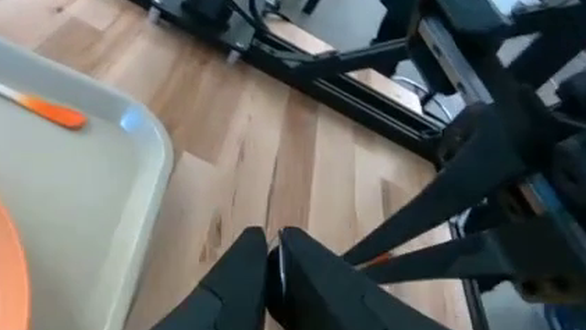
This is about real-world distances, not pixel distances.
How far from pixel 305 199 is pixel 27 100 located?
0.26 meters

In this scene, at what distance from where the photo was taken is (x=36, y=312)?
24.4 cm

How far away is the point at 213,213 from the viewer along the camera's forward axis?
14.59 inches

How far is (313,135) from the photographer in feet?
1.75

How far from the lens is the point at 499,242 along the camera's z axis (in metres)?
0.17

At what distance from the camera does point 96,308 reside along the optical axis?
0.869ft

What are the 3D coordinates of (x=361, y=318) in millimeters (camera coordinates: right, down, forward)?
(10, 22, 66)

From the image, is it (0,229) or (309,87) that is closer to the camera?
(0,229)

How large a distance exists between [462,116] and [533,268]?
6.0 centimetres

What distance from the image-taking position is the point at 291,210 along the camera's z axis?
42.4cm

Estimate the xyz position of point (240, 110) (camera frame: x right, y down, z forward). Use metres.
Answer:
(-0.059, -0.059, 0.491)

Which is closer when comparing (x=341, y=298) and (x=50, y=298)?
(x=341, y=298)

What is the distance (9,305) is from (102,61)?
0.28 metres

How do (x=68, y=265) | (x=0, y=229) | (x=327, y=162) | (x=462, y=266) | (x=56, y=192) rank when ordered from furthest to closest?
(x=327, y=162) → (x=56, y=192) → (x=68, y=265) → (x=0, y=229) → (x=462, y=266)

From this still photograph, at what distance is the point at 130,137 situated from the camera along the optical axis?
1.228ft

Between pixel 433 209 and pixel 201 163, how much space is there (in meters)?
0.27

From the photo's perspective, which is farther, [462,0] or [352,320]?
[462,0]

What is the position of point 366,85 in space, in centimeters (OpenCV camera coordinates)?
(10.0, -11.0, 64.4)

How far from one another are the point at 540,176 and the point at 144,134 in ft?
0.97

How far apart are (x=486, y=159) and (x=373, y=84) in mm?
516

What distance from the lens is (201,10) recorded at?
1.733 feet

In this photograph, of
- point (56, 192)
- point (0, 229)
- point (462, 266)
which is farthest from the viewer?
point (56, 192)

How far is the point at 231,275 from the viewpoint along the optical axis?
77 mm
